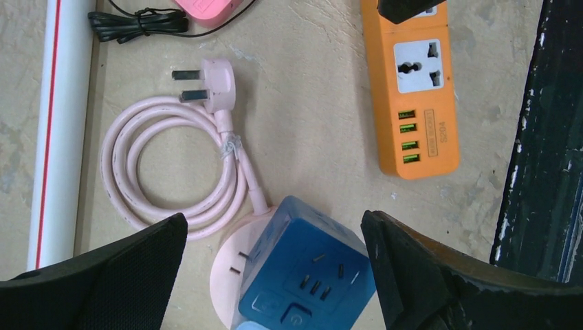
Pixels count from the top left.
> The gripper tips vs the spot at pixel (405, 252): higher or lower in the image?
In the image, the gripper tips appear higher than the spot at pixel (405, 252).
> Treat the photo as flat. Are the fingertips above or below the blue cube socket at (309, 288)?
In the photo, the fingertips are above the blue cube socket at (309, 288).
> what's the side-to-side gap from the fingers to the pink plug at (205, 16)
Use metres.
Around 0.054 m to the left.
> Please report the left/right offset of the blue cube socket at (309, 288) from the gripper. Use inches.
About 0.6 in to the right.
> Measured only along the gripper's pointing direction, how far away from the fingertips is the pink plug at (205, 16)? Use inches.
The pink plug at (205, 16) is 5.2 in ahead.
